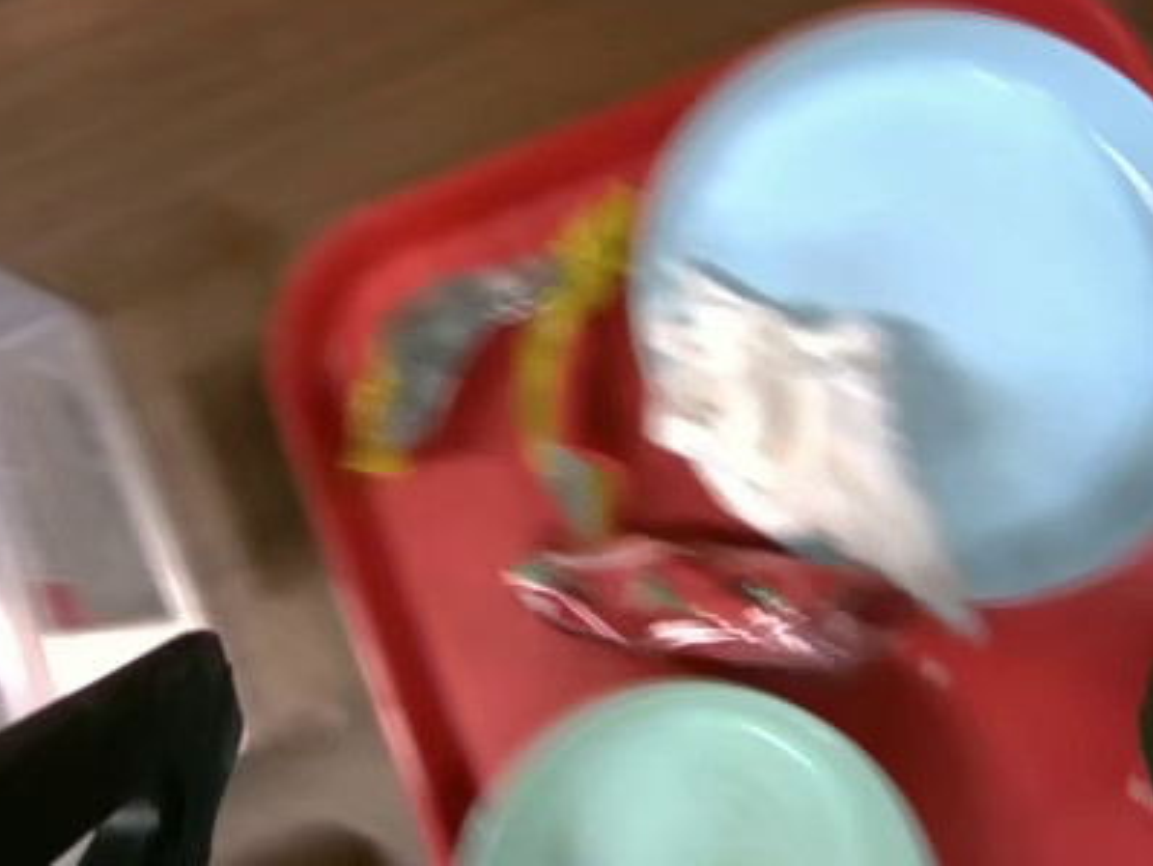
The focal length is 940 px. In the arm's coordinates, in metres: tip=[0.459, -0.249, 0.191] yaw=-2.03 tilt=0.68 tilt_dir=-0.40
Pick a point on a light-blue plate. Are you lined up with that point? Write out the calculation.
Light-blue plate: pixel (922, 175)
Spot straight below the gripper: (721, 604)
Error right in the picture ≈ 0.064 m
Error up in the picture ≈ 0.134 m
Picture right, in the arm's axes = (cos(yaw), sin(yaw)) = (cos(-2.03), sin(-2.03)) = (-0.443, -0.896)
Picture up, in the arm's axes = (-sin(yaw), cos(yaw)) = (0.896, -0.443)
Move = error right · picture right + error up · picture up = 0.064 · (-0.443, -0.896) + 0.134 · (0.896, -0.443) = (0.092, -0.117) m
Goal = tip + move = (0.459, -0.249) + (0.092, -0.117) = (0.551, -0.366) m
Distance to move = √(0.092² + (-0.117)²) = 0.149 m
Lined up (within 0.02 m)? 0.149 ≥ 0.02, so no
